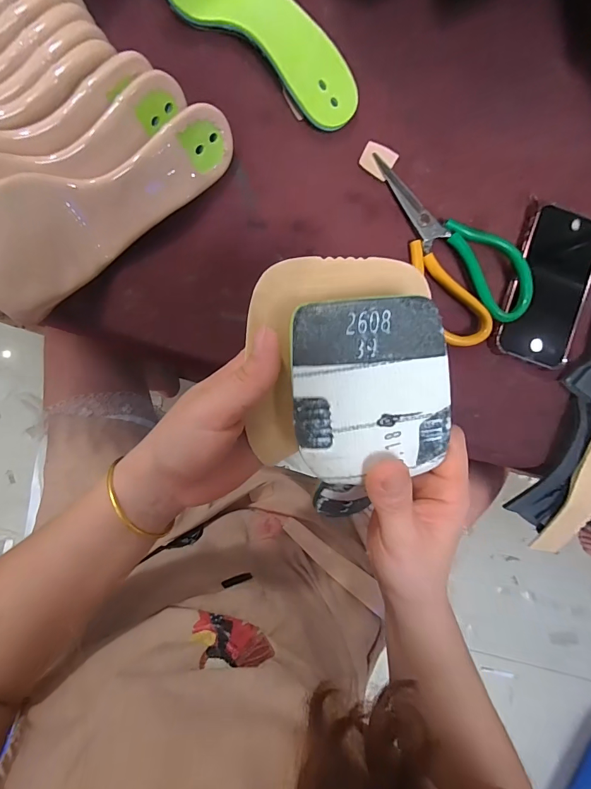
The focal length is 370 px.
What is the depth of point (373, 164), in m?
0.343
